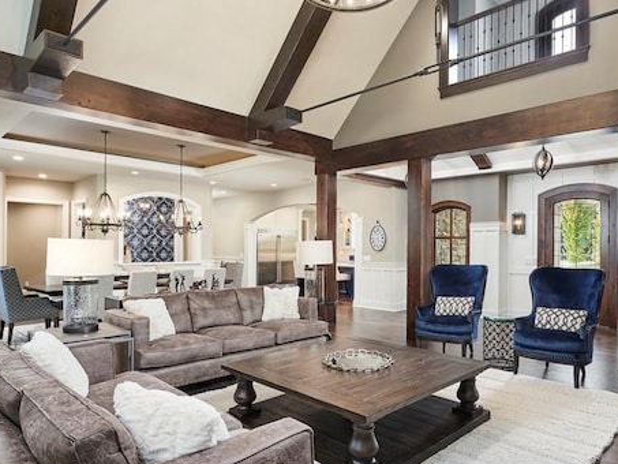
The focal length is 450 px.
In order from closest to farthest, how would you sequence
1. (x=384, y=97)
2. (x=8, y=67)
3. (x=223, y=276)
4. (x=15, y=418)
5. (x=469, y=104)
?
(x=15, y=418), (x=8, y=67), (x=469, y=104), (x=384, y=97), (x=223, y=276)

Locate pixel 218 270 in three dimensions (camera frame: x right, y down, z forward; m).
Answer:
(-1.55, 0.69, 8.06)

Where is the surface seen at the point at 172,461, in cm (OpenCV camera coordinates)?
(-41, 70, 140)

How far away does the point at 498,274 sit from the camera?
8091 millimetres

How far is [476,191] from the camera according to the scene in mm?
8461

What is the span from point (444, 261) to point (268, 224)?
5.65m

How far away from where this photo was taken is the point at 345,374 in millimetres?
3093

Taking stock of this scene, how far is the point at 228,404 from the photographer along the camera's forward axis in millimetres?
3752

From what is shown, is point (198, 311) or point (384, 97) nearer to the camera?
point (198, 311)

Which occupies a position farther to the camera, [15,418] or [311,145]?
[311,145]

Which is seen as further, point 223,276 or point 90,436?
point 223,276

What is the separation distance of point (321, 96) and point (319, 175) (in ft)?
4.66

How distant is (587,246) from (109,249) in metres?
7.22

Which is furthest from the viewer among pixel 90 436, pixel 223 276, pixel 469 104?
pixel 223 276

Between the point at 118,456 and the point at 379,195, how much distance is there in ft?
28.5

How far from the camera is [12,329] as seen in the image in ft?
22.1

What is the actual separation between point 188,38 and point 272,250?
26.7 feet

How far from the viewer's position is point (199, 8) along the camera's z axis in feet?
15.6

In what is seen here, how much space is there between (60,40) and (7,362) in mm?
2740

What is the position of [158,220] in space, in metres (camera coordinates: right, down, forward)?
(-3.23, -0.24, 10.22)

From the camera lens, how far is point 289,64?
5368 millimetres

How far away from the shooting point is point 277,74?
18.1 ft

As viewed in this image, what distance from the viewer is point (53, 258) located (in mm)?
3532
